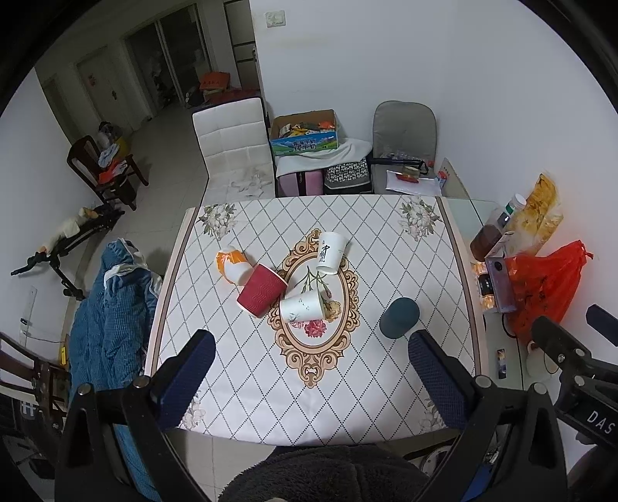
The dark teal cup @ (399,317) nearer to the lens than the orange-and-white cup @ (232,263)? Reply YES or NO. YES
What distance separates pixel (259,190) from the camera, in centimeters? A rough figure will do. The depth is 116 cm.
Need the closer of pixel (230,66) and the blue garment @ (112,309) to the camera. Going with the blue garment @ (112,309).
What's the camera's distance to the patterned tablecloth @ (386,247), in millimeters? Roughly 613 mm.
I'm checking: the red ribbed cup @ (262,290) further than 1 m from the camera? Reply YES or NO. NO
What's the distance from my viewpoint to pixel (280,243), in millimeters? 642 mm or so.
